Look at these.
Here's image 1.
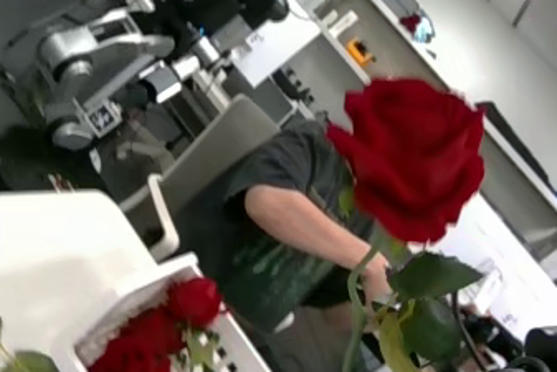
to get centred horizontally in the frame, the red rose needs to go right.
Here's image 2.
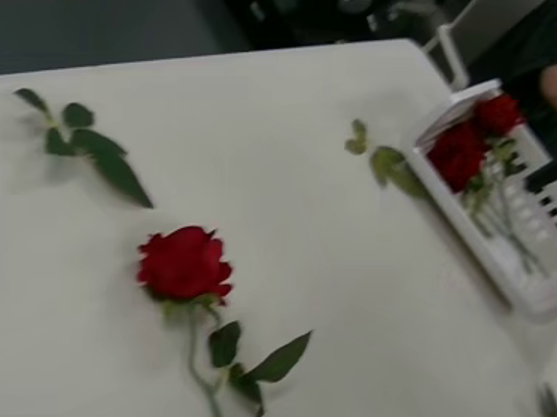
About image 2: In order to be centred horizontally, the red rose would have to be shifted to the right.
